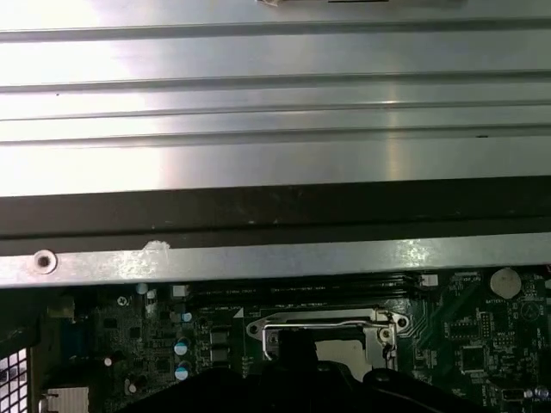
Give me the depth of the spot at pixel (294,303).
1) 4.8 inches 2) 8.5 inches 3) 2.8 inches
2) 8.5 inches
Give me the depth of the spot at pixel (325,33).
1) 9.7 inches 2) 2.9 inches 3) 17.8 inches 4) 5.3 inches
1) 9.7 inches
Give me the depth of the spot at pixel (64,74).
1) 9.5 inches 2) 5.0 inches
1) 9.5 inches
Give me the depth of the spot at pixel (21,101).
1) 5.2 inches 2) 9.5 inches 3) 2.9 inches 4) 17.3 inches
2) 9.5 inches
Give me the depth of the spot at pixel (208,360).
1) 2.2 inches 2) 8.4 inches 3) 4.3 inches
2) 8.4 inches
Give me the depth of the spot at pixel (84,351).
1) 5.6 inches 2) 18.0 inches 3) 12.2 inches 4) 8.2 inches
4) 8.2 inches
